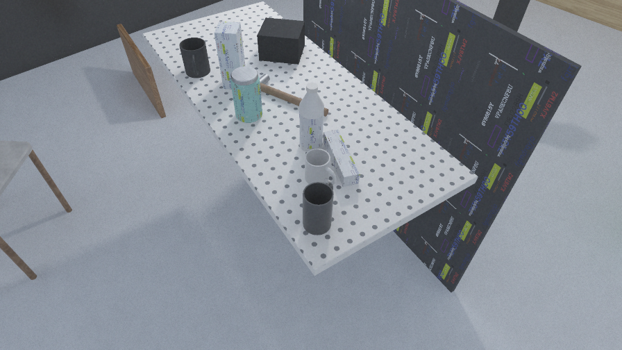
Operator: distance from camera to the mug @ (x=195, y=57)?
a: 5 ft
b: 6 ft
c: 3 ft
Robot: a
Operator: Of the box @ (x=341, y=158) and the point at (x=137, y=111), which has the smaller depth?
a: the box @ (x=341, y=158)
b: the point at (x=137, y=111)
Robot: a
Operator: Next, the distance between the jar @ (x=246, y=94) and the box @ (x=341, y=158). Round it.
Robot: 1 ft.
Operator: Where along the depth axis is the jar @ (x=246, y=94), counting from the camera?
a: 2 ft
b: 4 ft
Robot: b
